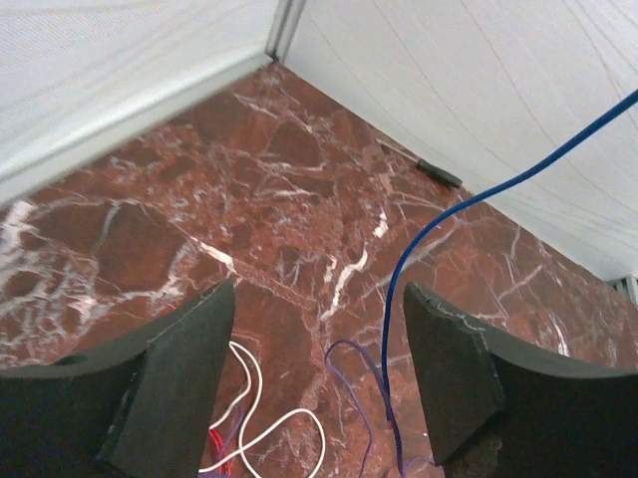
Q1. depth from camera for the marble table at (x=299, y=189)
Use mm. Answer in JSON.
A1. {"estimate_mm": 465}

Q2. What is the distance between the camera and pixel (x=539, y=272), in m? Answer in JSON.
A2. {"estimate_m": 0.559}

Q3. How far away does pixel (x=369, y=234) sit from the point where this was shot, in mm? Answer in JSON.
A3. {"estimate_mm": 466}

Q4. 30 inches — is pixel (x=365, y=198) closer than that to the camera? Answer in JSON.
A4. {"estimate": true}

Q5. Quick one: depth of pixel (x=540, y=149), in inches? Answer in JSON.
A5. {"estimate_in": 23.6}

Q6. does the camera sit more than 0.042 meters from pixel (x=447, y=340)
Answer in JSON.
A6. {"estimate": true}

